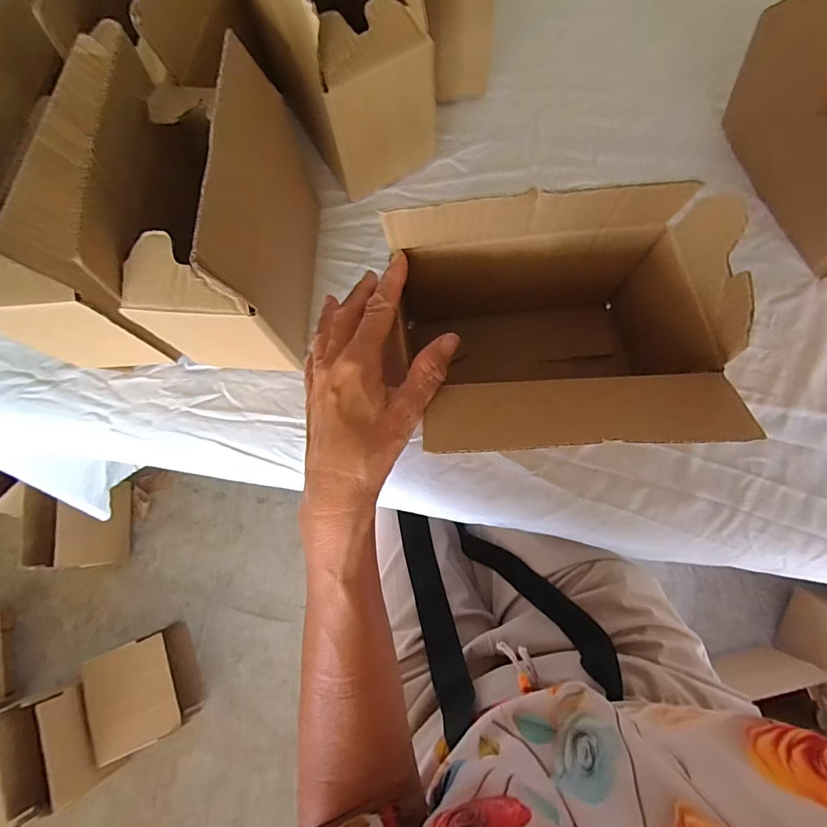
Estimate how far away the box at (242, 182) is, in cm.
35.0
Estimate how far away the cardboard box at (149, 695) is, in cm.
84.8
